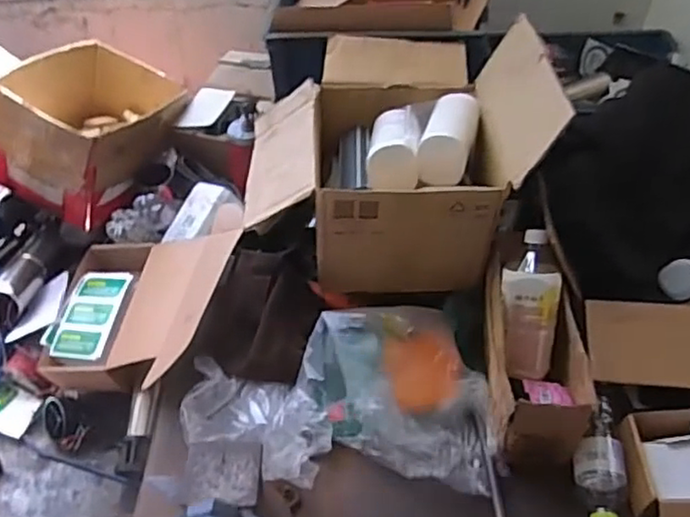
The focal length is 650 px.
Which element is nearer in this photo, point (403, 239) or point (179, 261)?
point (403, 239)

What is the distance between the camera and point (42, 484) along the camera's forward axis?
3.305ft

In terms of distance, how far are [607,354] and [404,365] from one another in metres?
0.293

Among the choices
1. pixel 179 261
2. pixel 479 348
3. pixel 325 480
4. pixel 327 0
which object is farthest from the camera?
pixel 327 0

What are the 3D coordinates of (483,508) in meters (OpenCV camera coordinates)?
(0.183, 0.332, 0.840)

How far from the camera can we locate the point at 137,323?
103.4cm

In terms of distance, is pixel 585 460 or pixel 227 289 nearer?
pixel 585 460

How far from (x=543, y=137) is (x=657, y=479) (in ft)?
1.535

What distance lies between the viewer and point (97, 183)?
46.94 inches

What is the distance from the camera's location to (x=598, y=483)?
0.847 m

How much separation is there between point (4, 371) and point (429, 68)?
91.2cm

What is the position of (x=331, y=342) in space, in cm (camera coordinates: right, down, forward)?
(-2.1, 12.0, 90.5)

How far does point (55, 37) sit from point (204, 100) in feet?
1.611

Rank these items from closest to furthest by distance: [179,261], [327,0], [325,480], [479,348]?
[325,480] < [479,348] < [179,261] < [327,0]

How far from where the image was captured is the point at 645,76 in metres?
1.097

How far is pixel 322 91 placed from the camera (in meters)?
1.139

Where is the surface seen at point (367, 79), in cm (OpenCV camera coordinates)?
(3.5, -30.3, 115.3)

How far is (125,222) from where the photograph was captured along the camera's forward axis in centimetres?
116.0

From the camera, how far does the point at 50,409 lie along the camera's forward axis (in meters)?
1.064

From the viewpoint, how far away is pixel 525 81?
961mm

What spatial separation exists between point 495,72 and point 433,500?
65.9cm

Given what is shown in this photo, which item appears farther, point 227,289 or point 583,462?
point 227,289

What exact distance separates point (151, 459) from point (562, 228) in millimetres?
690
